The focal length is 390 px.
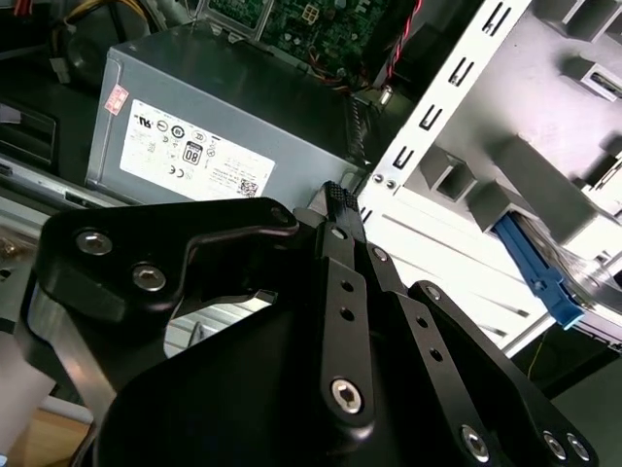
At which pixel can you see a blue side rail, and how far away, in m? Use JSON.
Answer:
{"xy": [535, 268], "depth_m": 0.292}

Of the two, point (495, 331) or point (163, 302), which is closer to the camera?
point (163, 302)

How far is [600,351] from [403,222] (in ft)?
5.81

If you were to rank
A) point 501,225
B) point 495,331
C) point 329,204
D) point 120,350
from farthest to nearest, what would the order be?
1. point 495,331
2. point 501,225
3. point 329,204
4. point 120,350

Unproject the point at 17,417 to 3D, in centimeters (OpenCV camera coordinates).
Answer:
(-27.8, 17.7, 36.1)

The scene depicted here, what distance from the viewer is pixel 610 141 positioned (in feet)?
1.11

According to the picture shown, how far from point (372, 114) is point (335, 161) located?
117 millimetres

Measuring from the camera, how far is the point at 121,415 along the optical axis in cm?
5.3

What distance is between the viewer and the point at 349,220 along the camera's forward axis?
0.461 ft

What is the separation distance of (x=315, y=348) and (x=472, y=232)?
379 mm

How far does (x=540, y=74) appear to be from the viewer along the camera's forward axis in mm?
313

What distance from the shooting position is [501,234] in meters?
0.34

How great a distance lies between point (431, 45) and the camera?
171 mm

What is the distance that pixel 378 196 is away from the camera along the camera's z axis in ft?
0.64

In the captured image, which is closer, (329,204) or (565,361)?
(329,204)

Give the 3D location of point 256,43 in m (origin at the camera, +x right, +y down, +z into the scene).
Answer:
(-0.040, -0.142, 0.288)

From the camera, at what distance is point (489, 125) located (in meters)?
0.34

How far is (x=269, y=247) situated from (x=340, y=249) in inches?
0.83
